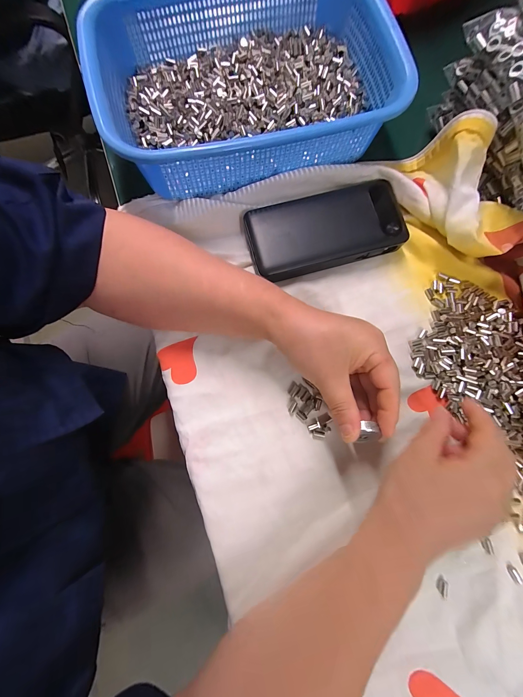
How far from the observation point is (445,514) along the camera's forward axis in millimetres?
177

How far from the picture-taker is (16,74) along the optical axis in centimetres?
65.8

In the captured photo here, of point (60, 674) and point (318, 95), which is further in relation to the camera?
point (318, 95)

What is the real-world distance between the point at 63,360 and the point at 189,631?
37.4cm

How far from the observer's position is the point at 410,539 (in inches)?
7.20

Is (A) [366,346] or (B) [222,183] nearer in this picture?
(A) [366,346]

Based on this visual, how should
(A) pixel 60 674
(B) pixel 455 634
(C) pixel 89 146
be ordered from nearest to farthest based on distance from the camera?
(A) pixel 60 674, (B) pixel 455 634, (C) pixel 89 146

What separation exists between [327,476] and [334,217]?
25.0cm

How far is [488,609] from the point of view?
223 millimetres

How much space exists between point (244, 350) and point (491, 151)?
0.30 metres

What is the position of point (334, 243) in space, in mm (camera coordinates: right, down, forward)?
(72, -104, 267)

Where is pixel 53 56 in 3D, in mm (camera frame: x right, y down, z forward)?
(-491, -691, 636)

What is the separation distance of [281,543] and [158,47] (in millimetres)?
518

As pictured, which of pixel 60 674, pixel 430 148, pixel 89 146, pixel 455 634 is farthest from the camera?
pixel 89 146

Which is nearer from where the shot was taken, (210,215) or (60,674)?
(60,674)

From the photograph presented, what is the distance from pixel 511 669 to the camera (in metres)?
0.21

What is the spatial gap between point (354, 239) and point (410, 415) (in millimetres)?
180

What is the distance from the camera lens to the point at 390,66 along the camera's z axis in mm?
258

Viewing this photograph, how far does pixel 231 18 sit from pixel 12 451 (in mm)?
457

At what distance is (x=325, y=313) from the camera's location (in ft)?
0.69

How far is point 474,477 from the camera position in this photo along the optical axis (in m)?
0.18

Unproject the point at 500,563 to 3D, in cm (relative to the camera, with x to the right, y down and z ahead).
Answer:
(20.6, 18.5, 23.1)

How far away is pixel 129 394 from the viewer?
0.43m
